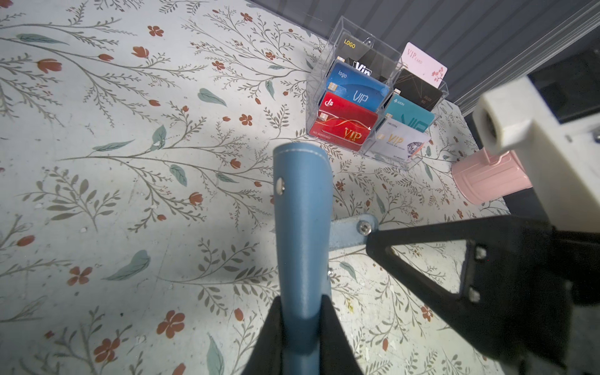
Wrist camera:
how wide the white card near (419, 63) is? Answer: 0.032 m
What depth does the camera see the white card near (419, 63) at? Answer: 0.306 m
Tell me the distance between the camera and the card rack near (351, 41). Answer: 0.257 m
